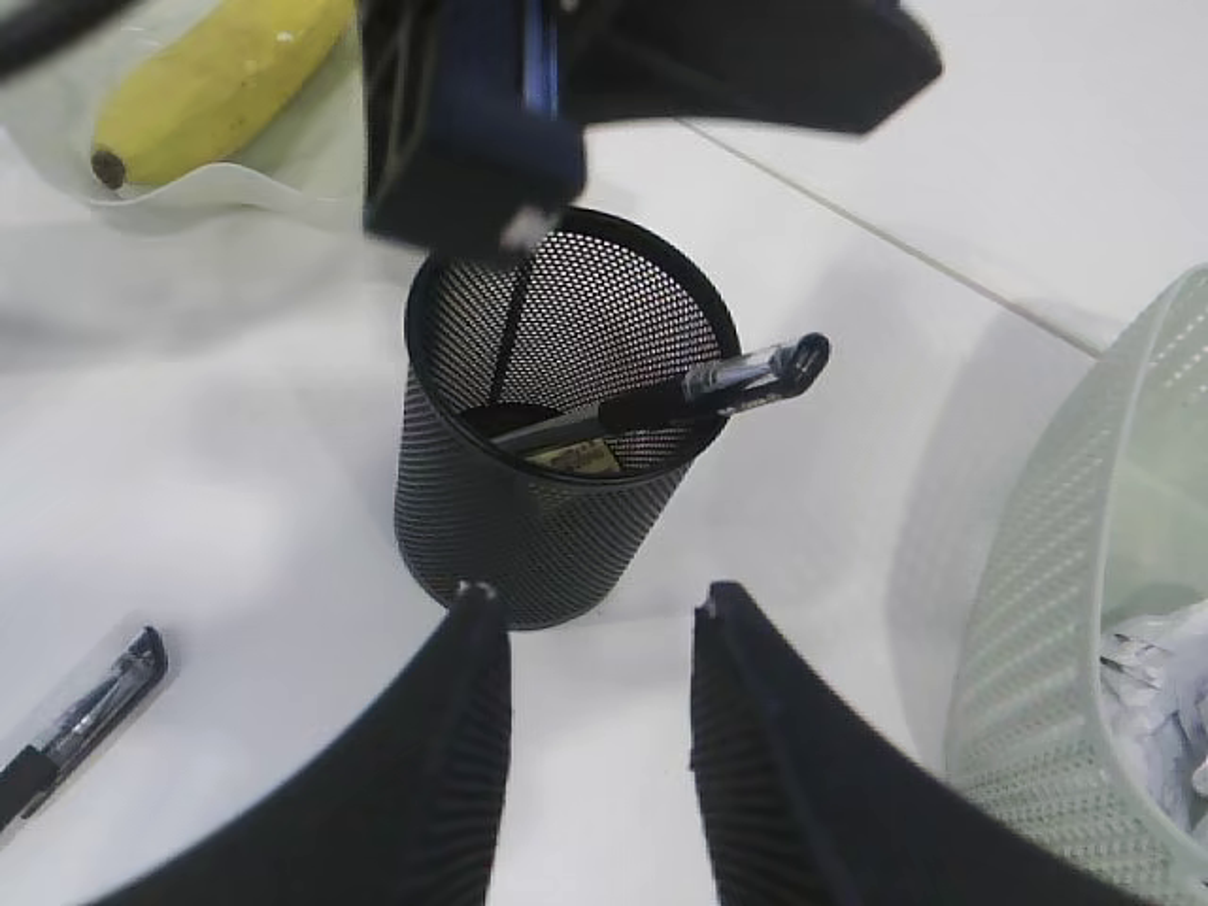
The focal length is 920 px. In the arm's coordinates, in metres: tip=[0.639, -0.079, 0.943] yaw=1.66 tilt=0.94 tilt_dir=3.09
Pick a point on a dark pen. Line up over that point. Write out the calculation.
Dark pen: pixel (661, 399)
Going straight down, the gripper lands at: (481, 782)
Gap right in the image ≈ 0.031 m
Gap up in the image ≈ 0.076 m
Image right, in the arm's axes = (cos(yaw), sin(yaw)) = (cos(1.66), sin(1.66)) = (-0.089, 0.996)
Image up, in the arm's axes = (-sin(yaw), cos(yaw)) = (-0.996, -0.089)
Move = gap right * image right + gap up * image up = 0.031 * (-0.089, 0.996) + 0.076 * (-0.996, -0.089) = (-0.078, 0.024) m
New position = tip + move = (0.639, -0.079) + (-0.078, 0.024) = (0.561, -0.055) m
Length of the move = sqrt((-0.078)^2 + 0.024^2) = 0.082 m
Lined up already (within 0.02 m)? 0.082 >= 0.02, so no
